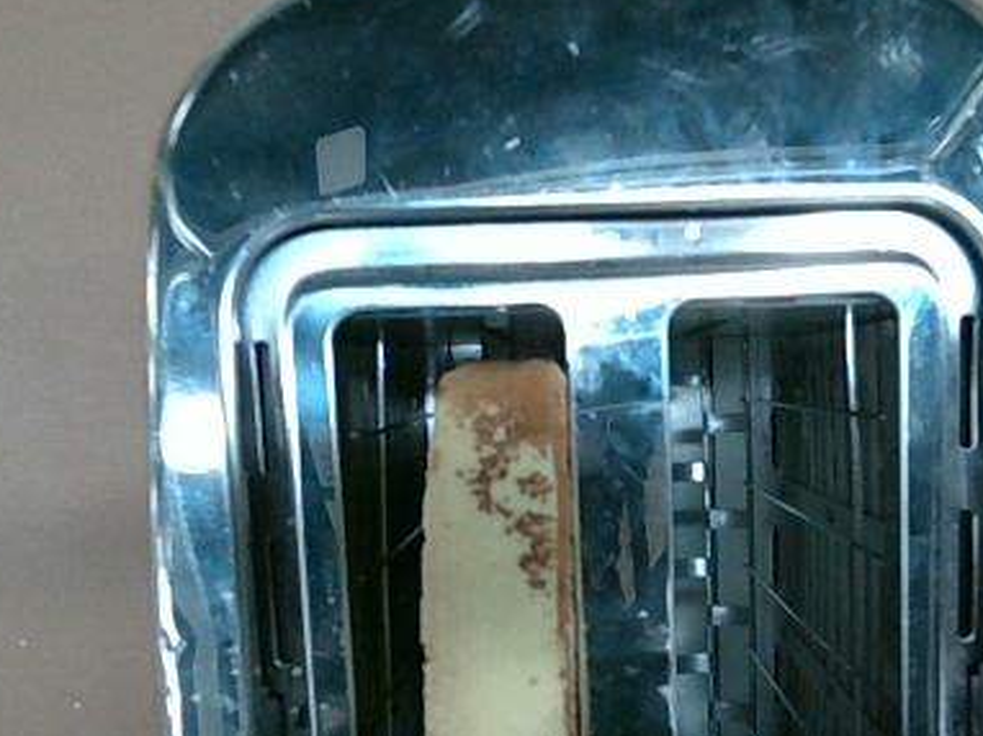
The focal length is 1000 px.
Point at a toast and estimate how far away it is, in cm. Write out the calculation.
Pixel: (500, 672)
Edge pixels: (424, 723), (578, 720)
Apparent size = √((578 - 424)² + (723 - 720)²) = 154 px
Actual size ≈ 1.9 cm
Distance = focal length · actual size / apparent size = 1000 · 1.9 / 154 = 12.3 cm
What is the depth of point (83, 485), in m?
0.34
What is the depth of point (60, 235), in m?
0.33
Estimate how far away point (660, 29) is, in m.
0.15
